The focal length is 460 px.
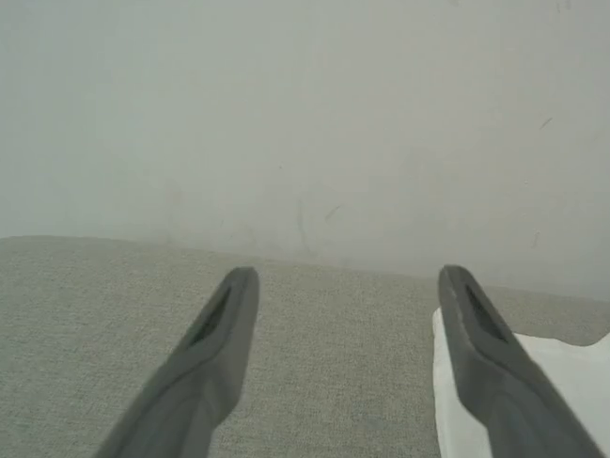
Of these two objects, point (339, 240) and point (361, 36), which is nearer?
point (361, 36)

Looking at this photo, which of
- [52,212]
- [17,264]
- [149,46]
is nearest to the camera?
[17,264]

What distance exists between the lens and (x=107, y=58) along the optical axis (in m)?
0.493

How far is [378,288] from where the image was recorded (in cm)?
36.1

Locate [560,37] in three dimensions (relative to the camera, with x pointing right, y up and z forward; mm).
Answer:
(238, 180, 398)

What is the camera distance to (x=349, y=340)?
0.303m

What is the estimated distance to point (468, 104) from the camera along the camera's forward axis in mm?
443

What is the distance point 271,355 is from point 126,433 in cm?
22.9

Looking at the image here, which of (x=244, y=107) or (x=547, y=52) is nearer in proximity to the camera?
(x=547, y=52)

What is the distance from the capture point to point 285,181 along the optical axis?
52.1 centimetres

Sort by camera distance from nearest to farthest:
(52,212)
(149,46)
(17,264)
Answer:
(17,264)
(149,46)
(52,212)

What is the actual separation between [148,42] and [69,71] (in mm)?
95

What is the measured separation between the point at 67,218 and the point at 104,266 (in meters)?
0.236

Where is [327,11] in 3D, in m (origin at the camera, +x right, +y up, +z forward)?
(0.021, 0.207, 0.433)

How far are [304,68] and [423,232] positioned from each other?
221 mm

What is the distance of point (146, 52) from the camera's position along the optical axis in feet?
1.585

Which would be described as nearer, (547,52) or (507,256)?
(547,52)

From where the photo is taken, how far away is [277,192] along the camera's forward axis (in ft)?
1.733

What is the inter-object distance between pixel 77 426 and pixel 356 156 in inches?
13.48

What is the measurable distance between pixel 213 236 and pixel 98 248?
6.20 inches

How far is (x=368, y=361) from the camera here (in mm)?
286

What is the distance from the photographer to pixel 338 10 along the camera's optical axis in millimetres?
430

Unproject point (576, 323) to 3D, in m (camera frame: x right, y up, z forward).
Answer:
(0.199, -0.071, 0.319)
